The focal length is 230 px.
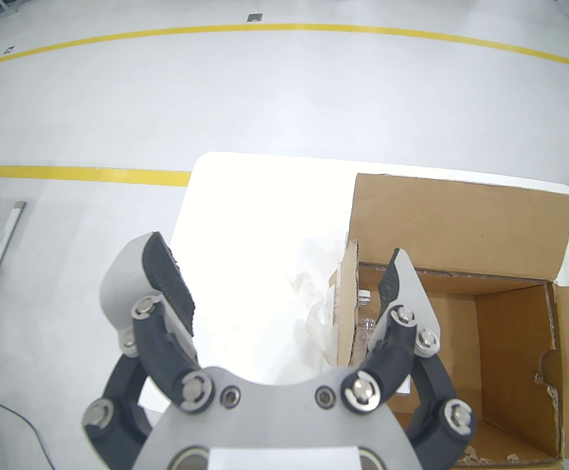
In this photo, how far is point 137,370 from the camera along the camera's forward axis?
79 mm

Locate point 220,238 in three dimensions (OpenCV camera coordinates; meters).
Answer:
(-0.145, 0.009, 0.507)

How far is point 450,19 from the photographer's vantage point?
5.440 feet

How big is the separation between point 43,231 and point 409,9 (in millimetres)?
3095

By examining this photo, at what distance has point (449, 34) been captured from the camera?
159.7cm

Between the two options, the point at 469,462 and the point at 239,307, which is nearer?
the point at 469,462

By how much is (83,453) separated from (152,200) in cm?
123.8

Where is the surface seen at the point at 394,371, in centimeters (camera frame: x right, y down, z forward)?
(3.3, 4.1, 6.5)

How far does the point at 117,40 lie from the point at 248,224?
245.3cm

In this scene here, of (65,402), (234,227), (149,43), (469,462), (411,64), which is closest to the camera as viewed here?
(469,462)

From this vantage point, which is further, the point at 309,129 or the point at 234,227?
the point at 309,129

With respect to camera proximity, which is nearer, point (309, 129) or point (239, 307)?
point (239, 307)

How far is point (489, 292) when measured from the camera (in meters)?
0.385

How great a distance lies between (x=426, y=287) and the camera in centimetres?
40.5

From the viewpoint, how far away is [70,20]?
1.954 metres

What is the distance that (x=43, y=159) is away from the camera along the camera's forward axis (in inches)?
53.99

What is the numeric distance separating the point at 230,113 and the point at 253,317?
4.500 feet

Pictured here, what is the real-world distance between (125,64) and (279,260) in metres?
2.177

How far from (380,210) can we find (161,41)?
2356 mm

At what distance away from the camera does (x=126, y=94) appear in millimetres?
1521

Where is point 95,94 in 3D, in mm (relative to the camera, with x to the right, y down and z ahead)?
(-1395, -1040, 1541)

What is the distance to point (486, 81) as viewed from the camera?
1431mm

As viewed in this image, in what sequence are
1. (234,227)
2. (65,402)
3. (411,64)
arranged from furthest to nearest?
(411,64) > (65,402) > (234,227)
